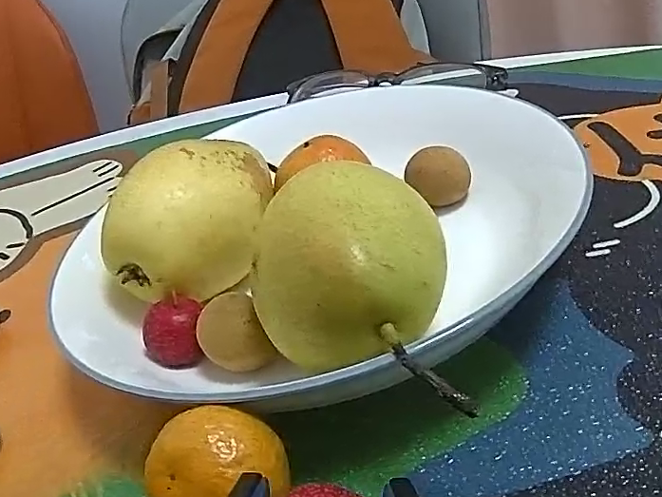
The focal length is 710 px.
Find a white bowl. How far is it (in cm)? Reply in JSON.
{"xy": [532, 176], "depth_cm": 25.5}
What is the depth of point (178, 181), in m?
0.250
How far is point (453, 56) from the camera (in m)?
0.685
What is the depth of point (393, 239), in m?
0.187
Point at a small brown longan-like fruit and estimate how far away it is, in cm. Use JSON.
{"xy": [437, 172], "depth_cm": 28.1}
